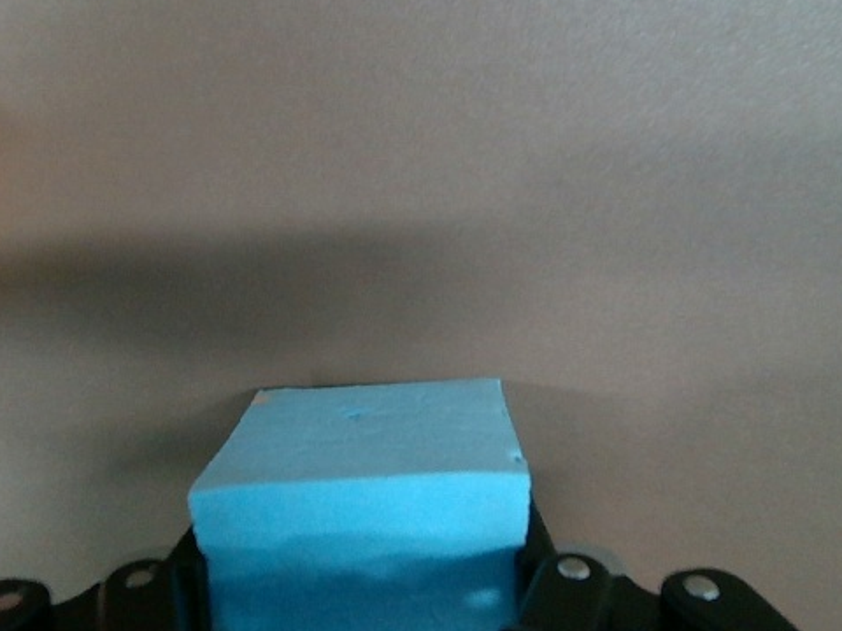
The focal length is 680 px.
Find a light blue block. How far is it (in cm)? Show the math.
Location: (358, 514)
Edge pixels: (199, 540), (526, 523)
Span in the image = √((526 - 199)² + (540 - 523)²) = 327 px
Physical span ≈ 5.9 cm
Depth = focal length · physical span / span in the image = 680 · 5.9 / 327 = 12.3 cm
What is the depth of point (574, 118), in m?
0.161
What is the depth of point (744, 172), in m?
0.158
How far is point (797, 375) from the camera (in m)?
0.165
